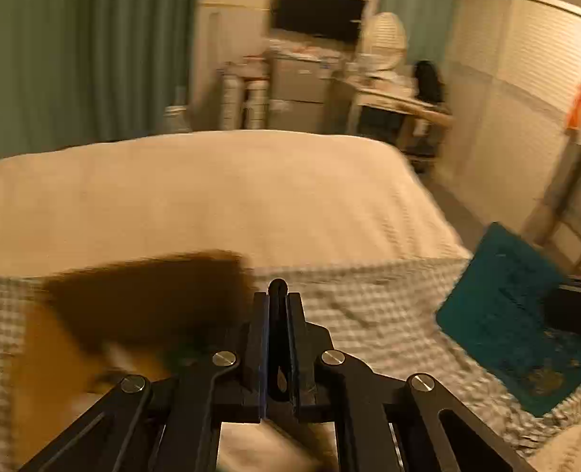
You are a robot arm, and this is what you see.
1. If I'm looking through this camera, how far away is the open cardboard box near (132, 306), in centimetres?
around 27.7 centimetres
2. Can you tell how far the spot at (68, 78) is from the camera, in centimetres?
around 133.9 centimetres
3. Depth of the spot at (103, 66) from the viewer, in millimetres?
around 1579 millimetres
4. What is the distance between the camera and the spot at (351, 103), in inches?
around 78.1 inches
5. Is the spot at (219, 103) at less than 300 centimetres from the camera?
yes
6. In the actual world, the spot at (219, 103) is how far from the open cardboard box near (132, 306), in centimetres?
around 213.5 centimetres
